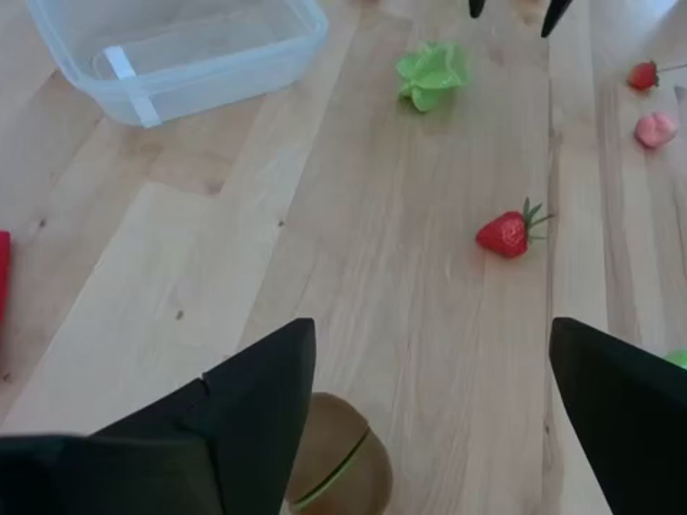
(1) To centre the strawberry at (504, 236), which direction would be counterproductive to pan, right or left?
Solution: Left
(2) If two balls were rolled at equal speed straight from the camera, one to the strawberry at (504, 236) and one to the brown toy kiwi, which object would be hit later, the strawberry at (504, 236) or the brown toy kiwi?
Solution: The strawberry
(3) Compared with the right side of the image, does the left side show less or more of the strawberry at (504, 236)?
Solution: Less
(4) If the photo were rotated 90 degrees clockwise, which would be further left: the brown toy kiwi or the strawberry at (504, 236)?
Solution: The brown toy kiwi
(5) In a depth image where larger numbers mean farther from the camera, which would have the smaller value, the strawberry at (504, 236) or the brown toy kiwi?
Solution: The brown toy kiwi
